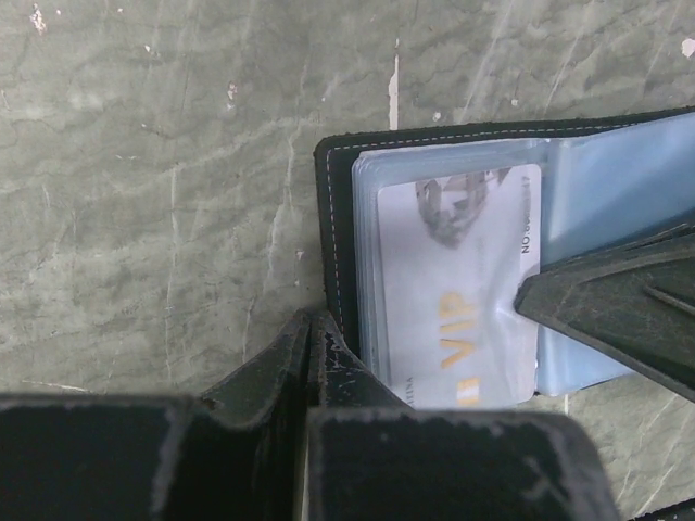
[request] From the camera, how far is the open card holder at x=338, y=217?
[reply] 14.0 cm
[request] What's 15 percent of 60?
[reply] It's 9.
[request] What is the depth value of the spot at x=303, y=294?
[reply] 14.9 cm
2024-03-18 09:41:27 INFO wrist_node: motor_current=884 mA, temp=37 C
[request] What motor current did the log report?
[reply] The log reported a motor current of 884 mA.
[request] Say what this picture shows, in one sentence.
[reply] A close-up from a gripper camera of an open card holder with clear sleeves and a white VIP card, lying on a grey marbled surface.
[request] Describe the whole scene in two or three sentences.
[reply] A dark-edged holder with light stitching lies open on a worn grey surface with pale veins and chipped spots. Its clear plastic sleeves hold a white card with gold lettering. Black gripper parts come in from the bottom and the right.
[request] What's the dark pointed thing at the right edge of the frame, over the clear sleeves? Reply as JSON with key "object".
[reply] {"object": "black gripper finger"}
